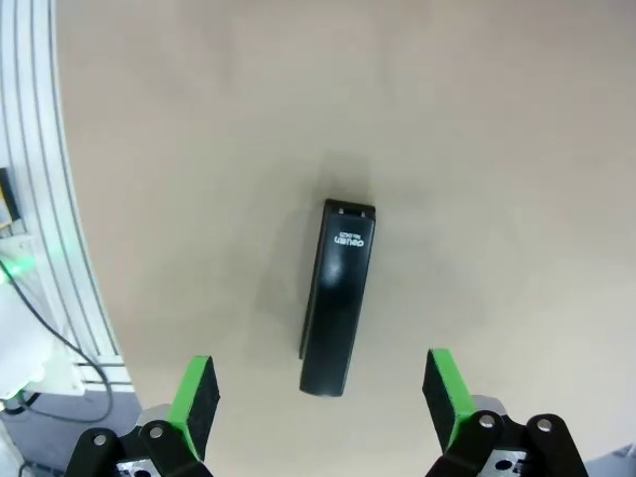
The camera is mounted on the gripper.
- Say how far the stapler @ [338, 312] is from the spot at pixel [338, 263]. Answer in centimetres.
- 2.8 centimetres
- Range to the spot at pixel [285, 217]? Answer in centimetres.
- 25.3 centimetres
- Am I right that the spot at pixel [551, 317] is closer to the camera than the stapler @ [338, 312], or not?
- nope
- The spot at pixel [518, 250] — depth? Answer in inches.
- 10.0 inches
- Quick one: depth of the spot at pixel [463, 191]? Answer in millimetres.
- 244 millimetres
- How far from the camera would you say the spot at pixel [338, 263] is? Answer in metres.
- 0.220 metres
